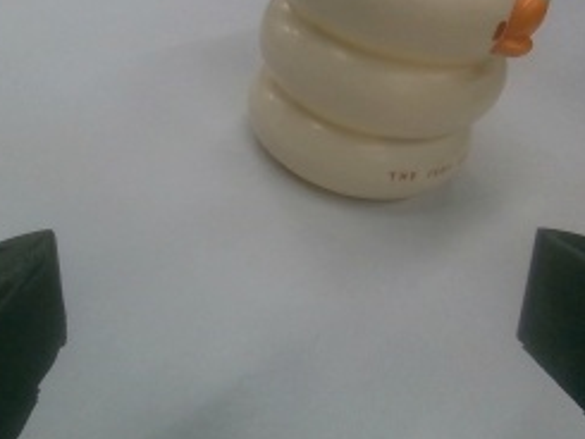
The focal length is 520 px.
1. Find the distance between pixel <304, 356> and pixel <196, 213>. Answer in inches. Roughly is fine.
Around 3 inches
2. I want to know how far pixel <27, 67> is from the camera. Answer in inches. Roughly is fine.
Around 10 inches
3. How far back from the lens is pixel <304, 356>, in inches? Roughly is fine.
Around 7 inches
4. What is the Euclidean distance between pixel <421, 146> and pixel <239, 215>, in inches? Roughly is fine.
Around 3 inches
